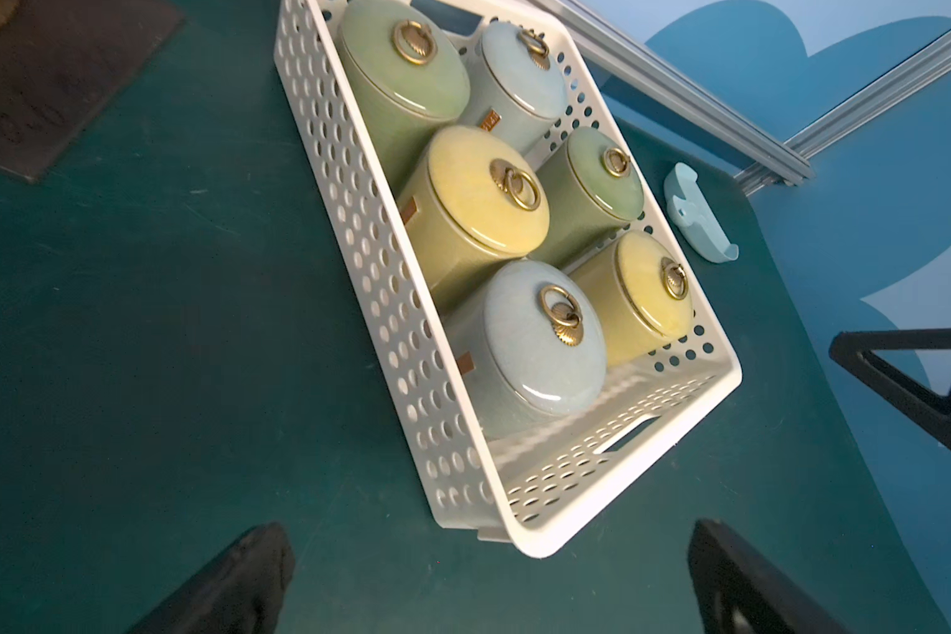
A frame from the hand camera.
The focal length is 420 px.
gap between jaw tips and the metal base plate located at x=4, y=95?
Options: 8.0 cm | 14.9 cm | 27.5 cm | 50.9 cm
27.5 cm

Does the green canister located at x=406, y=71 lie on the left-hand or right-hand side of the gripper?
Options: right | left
left

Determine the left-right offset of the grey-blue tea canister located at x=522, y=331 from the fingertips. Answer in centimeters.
right 1.4 cm

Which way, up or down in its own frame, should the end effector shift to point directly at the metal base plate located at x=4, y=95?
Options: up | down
up

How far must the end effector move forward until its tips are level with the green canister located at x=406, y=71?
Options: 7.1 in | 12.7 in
7.1 in

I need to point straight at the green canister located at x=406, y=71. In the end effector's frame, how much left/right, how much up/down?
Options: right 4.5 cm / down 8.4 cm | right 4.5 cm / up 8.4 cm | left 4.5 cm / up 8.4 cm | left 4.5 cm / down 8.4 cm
left 4.5 cm / up 8.4 cm

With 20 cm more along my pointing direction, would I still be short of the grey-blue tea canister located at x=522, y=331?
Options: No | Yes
No

